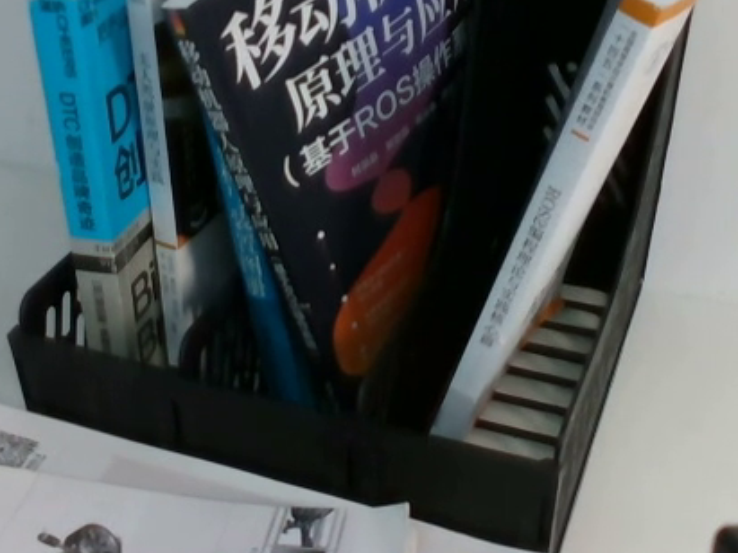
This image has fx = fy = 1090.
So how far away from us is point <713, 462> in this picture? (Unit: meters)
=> 0.549
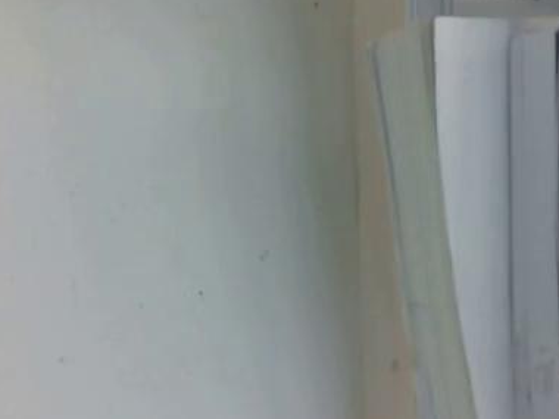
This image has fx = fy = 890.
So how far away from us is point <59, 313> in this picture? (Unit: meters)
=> 0.233
